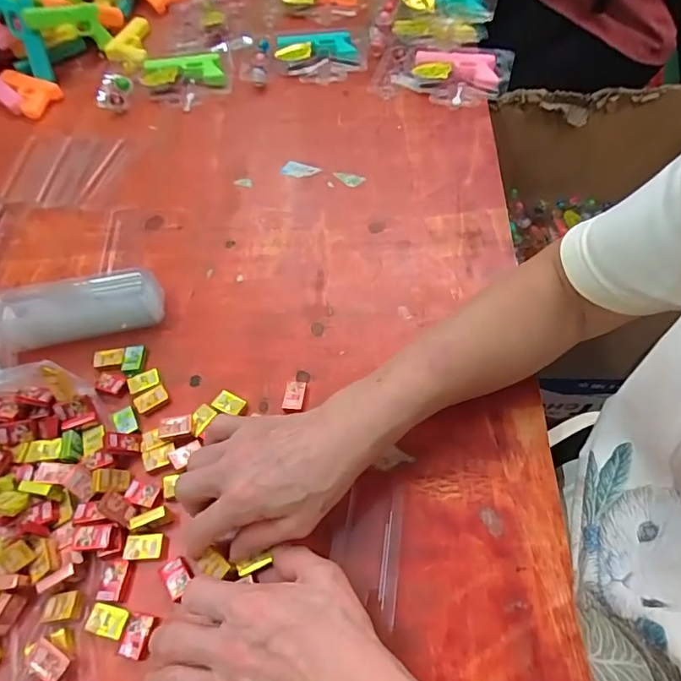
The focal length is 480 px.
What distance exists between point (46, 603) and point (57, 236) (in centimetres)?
37.8

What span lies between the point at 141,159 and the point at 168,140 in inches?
1.83

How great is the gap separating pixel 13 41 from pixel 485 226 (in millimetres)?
741

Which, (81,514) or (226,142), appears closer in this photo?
(81,514)

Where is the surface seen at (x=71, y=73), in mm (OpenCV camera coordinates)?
(-395, -393, 746)

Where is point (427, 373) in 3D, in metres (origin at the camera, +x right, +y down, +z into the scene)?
(0.060, 0.022, 0.319)

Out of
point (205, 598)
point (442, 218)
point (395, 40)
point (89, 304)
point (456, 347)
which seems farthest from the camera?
point (395, 40)

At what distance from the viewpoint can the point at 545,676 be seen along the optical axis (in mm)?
275

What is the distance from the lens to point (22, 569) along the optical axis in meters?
0.329

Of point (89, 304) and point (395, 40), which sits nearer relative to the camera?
point (89, 304)

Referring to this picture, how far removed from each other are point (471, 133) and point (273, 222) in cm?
27.7

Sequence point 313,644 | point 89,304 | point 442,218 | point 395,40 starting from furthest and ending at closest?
point 395,40 > point 442,218 > point 89,304 > point 313,644

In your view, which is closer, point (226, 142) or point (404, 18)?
point (226, 142)

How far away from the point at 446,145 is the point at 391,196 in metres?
0.115

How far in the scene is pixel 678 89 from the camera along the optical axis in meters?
0.770

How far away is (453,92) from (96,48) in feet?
1.810

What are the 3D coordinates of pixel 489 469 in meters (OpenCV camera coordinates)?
(0.114, 0.099, 0.353)

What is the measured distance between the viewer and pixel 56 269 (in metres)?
0.527

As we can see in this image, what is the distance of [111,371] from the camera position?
1.415 ft

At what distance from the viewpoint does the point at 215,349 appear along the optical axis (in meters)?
0.442

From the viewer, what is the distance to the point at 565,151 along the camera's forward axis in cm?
85.7

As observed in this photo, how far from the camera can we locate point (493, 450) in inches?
14.26

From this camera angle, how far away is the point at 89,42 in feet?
2.541
